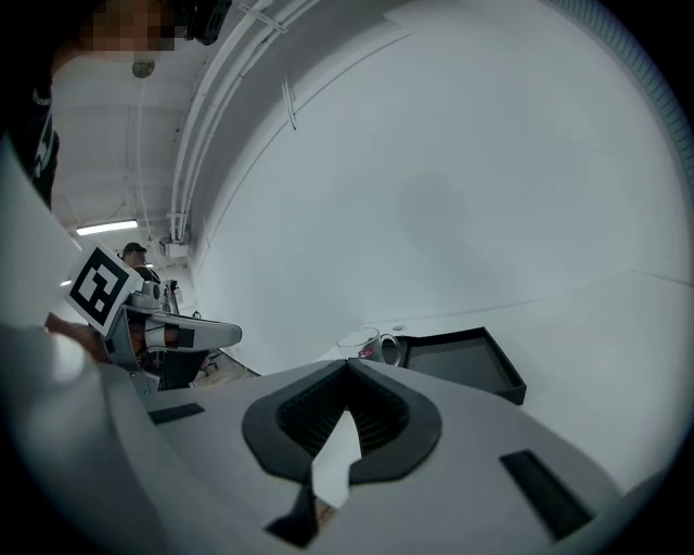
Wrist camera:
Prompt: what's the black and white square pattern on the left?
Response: it's a square fiducial marker, like an aruco tag.

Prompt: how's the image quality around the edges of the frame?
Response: dark and heavily distorted

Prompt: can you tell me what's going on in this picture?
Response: it's a fisheye view from a gripper facing a white surface with a clear glass mug and a black tray on it, with people and another gripper off to the left.

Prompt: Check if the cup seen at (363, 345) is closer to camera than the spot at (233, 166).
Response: yes

